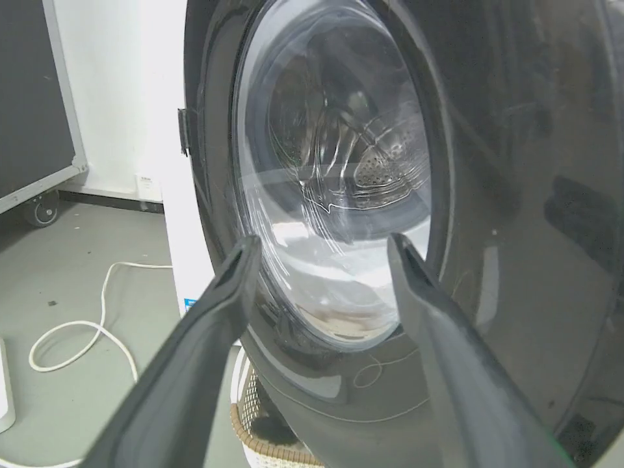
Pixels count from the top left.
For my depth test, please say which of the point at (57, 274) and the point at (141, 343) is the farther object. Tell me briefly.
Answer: Farther: the point at (57, 274)
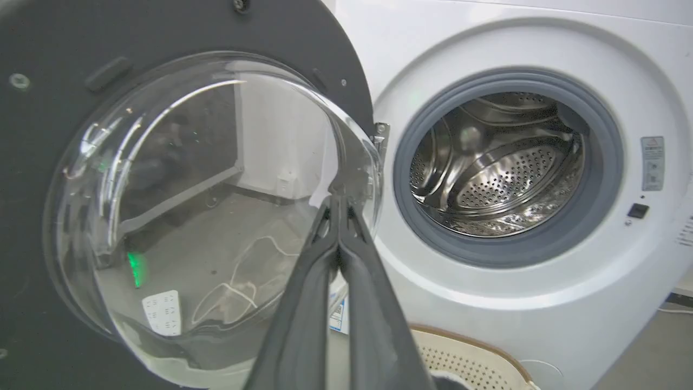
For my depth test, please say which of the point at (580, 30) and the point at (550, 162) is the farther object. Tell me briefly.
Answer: Farther: the point at (550, 162)
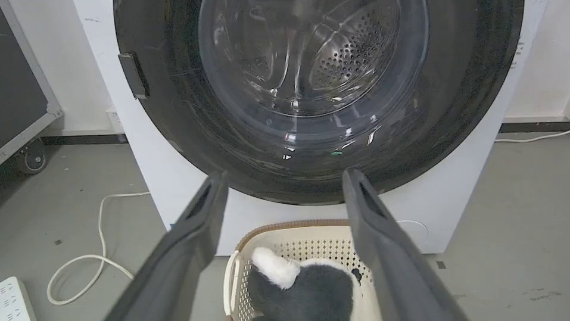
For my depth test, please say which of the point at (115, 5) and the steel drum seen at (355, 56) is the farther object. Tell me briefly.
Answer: Farther: the steel drum seen at (355, 56)
